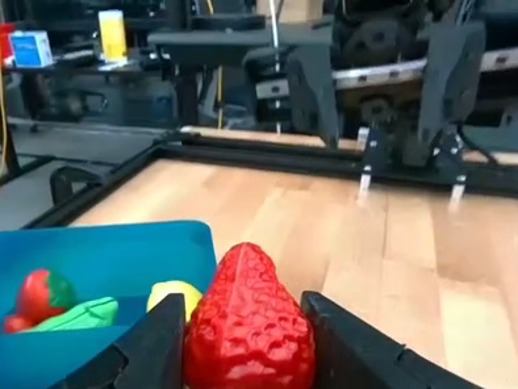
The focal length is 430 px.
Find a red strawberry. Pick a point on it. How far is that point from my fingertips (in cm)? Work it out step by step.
Where the fingertips would meet: pixel (235, 315), depth ≈ 11.0 cm
Red strawberry: pixel (249, 341), depth ≈ 8.1 cm
Forward = object depth - fingertip depth = 8.1 - 11.0 = -2.9 cm
Right of the fingertips ≈ 0.0 cm
Down from the fingertips ≈ 0.0 cm
Straight-line distance = sqrt(forward^2 + right^2 + down^2) = sqrt((-2.9)^2 + 0.0^2 + 0.0^2) = 2.9 cm
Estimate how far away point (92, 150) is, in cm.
330.4
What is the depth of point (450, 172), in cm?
51.5
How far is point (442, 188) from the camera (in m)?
0.52
